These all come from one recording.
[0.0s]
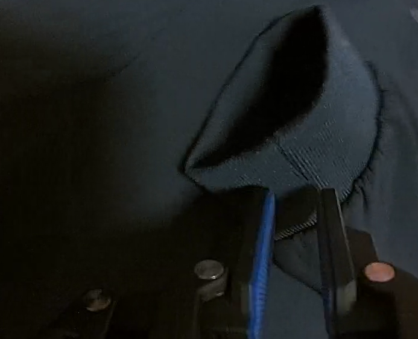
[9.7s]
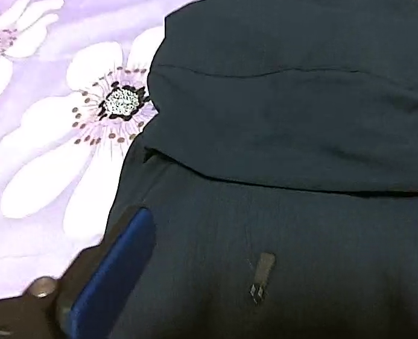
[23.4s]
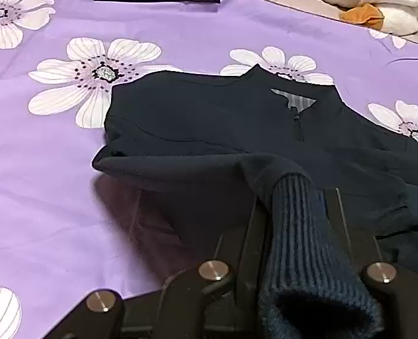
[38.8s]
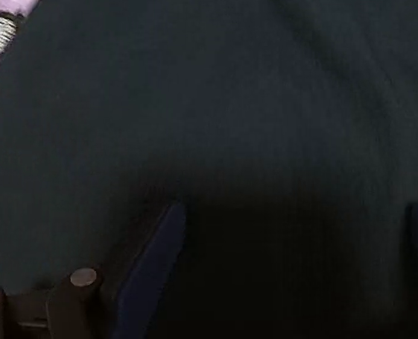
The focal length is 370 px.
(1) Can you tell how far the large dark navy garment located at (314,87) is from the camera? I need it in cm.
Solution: Approximately 14.9cm.
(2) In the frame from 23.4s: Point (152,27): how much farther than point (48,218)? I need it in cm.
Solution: I'd say 32.5cm.
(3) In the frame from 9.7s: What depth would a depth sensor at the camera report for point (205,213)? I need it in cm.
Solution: I'd say 23.2cm.
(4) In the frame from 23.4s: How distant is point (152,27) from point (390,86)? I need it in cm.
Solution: approx 54.1cm
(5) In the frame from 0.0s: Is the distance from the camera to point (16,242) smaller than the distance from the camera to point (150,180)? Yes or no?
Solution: Yes.
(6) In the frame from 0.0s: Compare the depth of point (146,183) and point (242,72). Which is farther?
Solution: I think point (242,72).
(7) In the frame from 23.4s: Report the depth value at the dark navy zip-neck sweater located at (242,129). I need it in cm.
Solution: Looks like 50.1cm.
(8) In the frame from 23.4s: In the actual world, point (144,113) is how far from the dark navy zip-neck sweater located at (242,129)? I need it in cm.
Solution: About 13.4cm, straight-line.
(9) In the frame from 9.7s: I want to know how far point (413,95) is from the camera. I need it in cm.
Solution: Roughly 22.3cm from the viewpoint.
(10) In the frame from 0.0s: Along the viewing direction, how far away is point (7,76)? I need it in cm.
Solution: It's 11.2cm away.
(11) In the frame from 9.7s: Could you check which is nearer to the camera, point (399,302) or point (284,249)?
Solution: Pretty sure it's point (399,302).
